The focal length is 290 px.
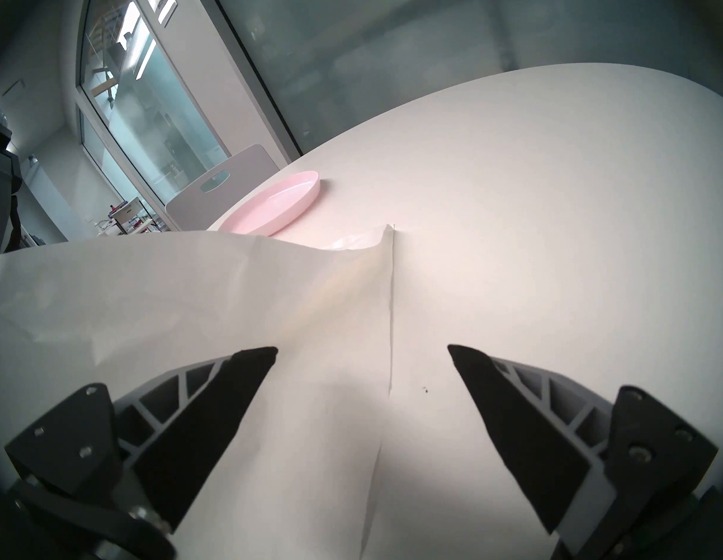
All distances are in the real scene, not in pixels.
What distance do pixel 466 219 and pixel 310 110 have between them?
3.666 ft

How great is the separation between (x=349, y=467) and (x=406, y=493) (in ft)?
0.096

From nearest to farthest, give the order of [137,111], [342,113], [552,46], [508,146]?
[508,146] < [552,46] < [342,113] < [137,111]

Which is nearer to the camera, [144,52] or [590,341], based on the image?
[590,341]

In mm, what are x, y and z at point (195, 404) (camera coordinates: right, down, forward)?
(-42, 31, 68)

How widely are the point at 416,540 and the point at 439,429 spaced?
45mm

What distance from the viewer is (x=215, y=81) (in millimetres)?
1131

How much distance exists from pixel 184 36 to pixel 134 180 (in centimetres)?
319.6

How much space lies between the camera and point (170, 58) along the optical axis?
1158mm

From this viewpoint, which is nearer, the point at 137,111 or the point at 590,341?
the point at 590,341

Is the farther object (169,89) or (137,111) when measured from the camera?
(137,111)

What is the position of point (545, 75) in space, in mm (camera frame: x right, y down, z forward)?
(333, -370, 440)

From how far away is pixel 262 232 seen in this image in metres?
0.370

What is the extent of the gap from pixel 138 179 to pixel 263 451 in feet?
14.830

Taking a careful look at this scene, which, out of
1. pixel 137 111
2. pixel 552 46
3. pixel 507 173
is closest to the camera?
pixel 507 173

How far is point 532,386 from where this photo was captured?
7.9cm

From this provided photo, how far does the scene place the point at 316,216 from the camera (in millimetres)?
366

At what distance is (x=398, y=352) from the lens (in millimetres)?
162

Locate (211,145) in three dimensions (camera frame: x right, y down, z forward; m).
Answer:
(-1.025, -0.921, 1.831)

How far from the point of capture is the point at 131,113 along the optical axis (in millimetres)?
2200

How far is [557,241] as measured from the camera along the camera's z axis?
170mm

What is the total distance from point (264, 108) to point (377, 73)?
546mm

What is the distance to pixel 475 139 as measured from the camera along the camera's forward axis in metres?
0.339
